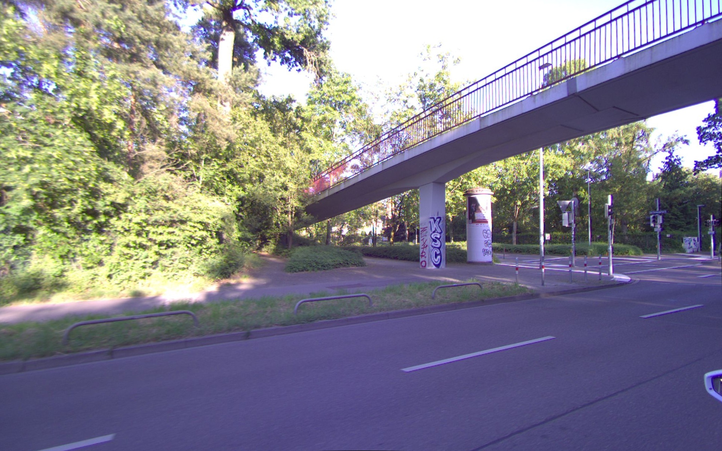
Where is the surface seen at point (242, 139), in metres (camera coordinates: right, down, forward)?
(-5.84, -4.09, 17.87)

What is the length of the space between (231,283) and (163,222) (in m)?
2.65

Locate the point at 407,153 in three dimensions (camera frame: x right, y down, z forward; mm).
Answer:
(1858, -3054, 15832)

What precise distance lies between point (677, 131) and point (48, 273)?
173ft

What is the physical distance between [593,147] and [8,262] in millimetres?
49501

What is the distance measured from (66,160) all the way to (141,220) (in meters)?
2.39

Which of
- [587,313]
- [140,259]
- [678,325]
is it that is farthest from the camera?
[140,259]

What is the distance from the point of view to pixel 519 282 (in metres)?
11.8

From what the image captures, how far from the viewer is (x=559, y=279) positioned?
1295cm

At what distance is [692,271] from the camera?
56.8ft

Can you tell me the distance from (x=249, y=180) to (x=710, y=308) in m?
19.0

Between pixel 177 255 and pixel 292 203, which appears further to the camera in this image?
pixel 292 203

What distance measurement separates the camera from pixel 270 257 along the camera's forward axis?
21531mm

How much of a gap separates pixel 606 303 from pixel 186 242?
11.7 metres

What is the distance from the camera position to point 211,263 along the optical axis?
41.3 feet

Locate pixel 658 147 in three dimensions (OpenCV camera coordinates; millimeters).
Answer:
(32332, -8573, 40633)

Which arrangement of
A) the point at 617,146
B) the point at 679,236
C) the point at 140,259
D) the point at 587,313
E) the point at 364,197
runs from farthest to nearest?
the point at 617,146 → the point at 679,236 → the point at 364,197 → the point at 140,259 → the point at 587,313

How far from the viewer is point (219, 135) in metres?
13.6

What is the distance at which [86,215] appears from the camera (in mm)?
9796

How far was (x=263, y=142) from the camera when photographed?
61.7 feet

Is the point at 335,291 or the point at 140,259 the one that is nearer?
the point at 335,291

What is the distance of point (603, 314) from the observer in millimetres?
7545

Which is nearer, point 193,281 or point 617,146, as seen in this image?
point 193,281
